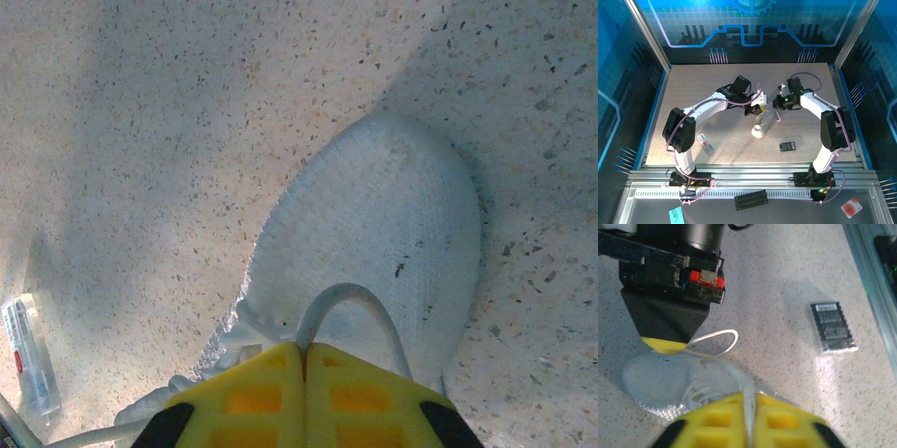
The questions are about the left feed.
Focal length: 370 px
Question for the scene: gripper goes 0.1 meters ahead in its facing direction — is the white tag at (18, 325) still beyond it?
yep

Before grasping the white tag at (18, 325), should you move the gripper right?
nope

